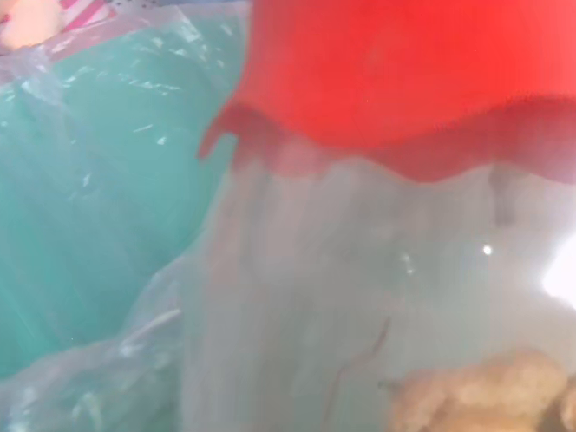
depth reading for the spot at pixel (53, 275) (mm)	326
depth reading for the spot at pixel (123, 94) (mm)	334
depth reading for the spot at pixel (251, 357) (mm)	67
depth reading for the spot at pixel (54, 429) (mm)	115
